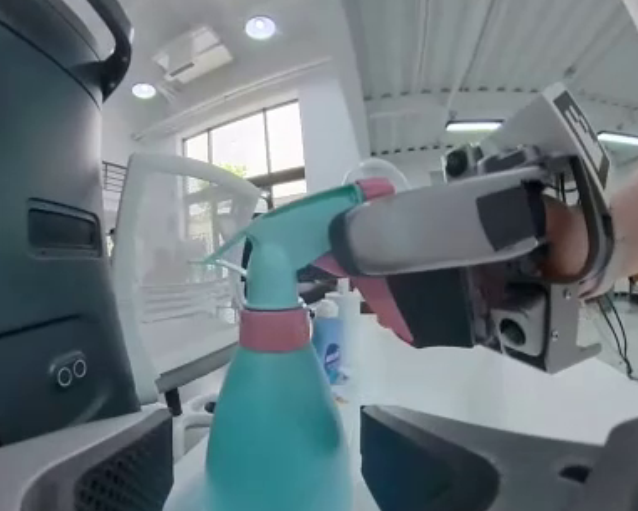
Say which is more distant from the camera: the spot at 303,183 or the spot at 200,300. The spot at 303,183
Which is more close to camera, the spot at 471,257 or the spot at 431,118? The spot at 471,257
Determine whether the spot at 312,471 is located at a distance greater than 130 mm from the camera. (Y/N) N
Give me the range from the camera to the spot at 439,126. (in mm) 3671 mm
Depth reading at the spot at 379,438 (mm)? 68 mm
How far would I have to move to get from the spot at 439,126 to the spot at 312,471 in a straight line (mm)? 4537 mm
